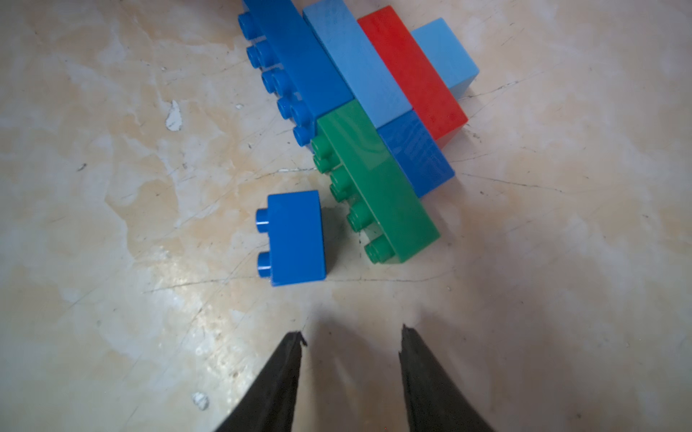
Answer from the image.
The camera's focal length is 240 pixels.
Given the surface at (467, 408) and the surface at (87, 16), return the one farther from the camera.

surface at (87, 16)

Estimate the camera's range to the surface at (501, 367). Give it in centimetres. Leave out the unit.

11.7

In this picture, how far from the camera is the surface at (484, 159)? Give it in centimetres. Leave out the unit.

13.9

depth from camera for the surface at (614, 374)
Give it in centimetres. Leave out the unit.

12.1

